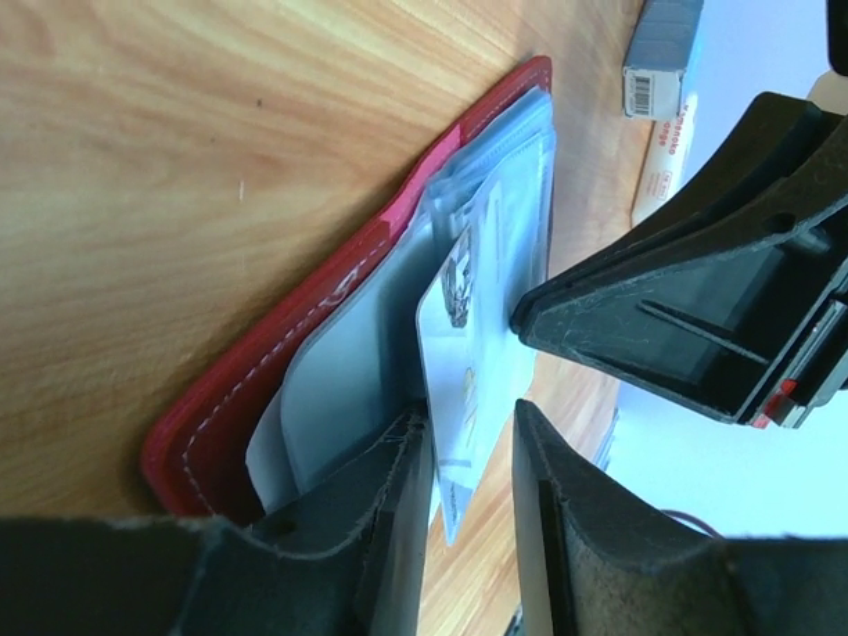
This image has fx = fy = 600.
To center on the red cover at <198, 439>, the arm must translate left.
